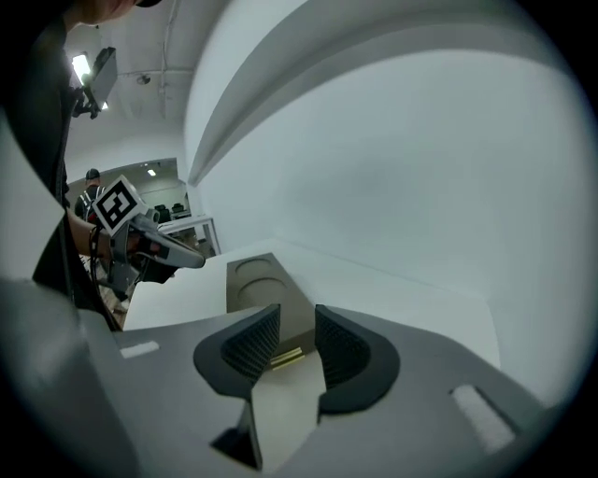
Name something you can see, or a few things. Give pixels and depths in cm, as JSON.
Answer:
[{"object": "small gold packet", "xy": [285, 358], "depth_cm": 14.4}]

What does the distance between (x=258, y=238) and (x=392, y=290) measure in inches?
29.99

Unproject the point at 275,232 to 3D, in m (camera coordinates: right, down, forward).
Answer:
(-0.113, -0.016, 0.704)

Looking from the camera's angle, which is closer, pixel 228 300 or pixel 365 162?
pixel 228 300

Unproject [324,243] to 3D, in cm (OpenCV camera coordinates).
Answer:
(9.5, 2.5, 48.5)

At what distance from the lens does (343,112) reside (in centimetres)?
30.6

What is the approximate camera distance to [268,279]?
25.5 cm

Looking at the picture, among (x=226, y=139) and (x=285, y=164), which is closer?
(x=285, y=164)

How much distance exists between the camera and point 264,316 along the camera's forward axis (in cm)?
8.6

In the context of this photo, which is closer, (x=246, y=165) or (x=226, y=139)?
(x=246, y=165)

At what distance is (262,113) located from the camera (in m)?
0.54

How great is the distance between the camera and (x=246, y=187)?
0.82 metres

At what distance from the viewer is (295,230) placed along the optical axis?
58.2 centimetres

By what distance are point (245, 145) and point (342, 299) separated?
0.89 metres

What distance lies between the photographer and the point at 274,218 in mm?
678

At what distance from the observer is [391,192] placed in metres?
0.29

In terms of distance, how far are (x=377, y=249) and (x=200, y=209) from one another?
3338mm

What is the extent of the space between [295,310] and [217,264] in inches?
15.39
